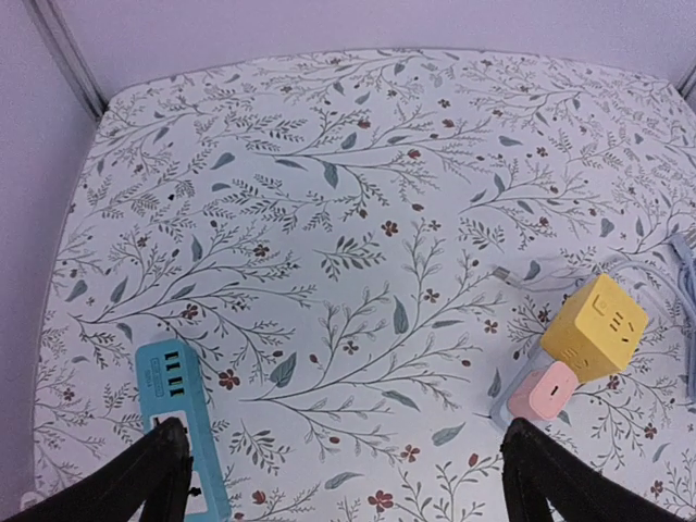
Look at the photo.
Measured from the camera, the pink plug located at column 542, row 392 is 22 centimeters away.
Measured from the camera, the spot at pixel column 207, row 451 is 25 centimeters away.
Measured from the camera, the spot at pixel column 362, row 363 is 31 centimeters away.
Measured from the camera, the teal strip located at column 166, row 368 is 27 centimeters away.
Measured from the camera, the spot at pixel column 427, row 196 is 38 centimeters away.
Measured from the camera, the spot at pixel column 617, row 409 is 27 centimeters away.
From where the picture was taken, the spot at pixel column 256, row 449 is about 27 centimeters away.
